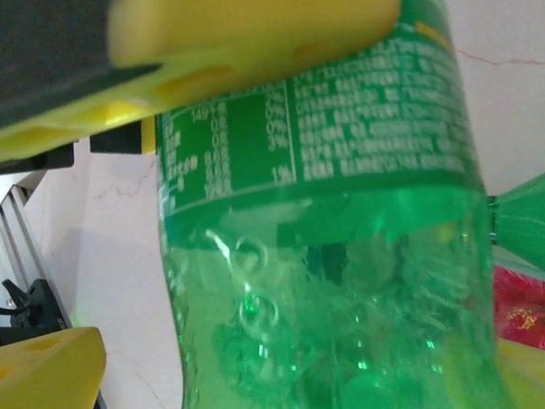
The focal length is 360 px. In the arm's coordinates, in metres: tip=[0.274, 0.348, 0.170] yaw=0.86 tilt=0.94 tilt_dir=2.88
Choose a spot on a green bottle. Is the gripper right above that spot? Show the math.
Green bottle: pixel (527, 216)
Going straight down, the gripper lands at: (400, 348)
Error right in the picture ~ 0.073 m
Error up in the picture ~ 0.058 m
Picture right, in the arm's axes = (cos(yaw), sin(yaw)) = (cos(0.86), sin(0.86)) = (0.652, 0.758)
Picture up, in the arm's axes = (-sin(yaw), cos(yaw)) = (-0.758, 0.652)
Move = error right * picture right + error up * picture up = 0.073 * (0.652, 0.758) + 0.058 * (-0.758, 0.652) = (0.004, 0.093) m
New position = tip + move = (0.274, 0.348) + (0.004, 0.093) = (0.278, 0.441) m
Distance to move = sqrt(0.004**2 + 0.093**2) = 0.093 m
Lined up (within 0.02 m)? 0.093 >= 0.02, so no
